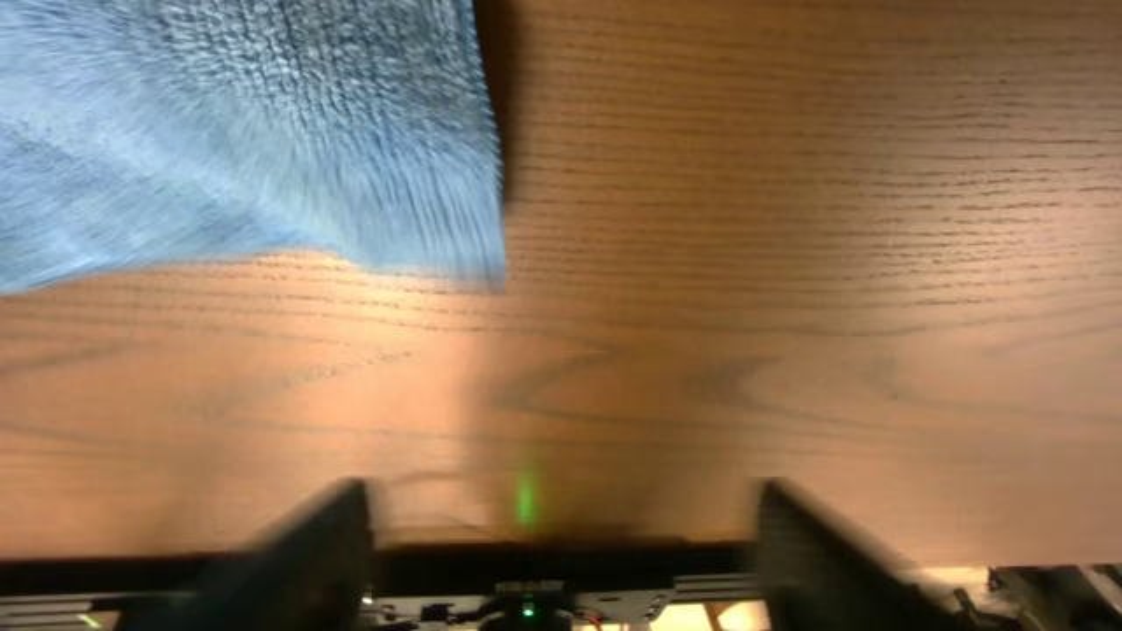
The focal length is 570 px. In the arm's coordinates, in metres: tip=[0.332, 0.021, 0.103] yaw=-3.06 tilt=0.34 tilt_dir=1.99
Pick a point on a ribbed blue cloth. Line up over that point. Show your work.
Ribbed blue cloth: pixel (228, 128)
Going straight down, the gripper lands at: (514, 175)
Error right in the image ≈ -0.081 m
Error up in the image ≈ 0.020 m
Image right, in the arm's axes = (cos(yaw), sin(yaw)) = (cos(-3.06), sin(-3.06)) = (-0.997, -0.082)
Image up, in the arm's axes = (-sin(yaw), cos(yaw)) = (0.082, -0.997)
Move = error right × image right + error up × image up = -0.081 × (-0.997, -0.082) + 0.020 × (0.082, -0.997) = (0.082, -0.013) m
Target = tip + move = (0.332, 0.021) + (0.082, -0.013) = (0.414, 0.008) m
Distance to move = √(0.082² + (-0.013)²) = 0.083 m
Already lined up (within 0.02 m)? 0.083 ≥ 0.02, so no
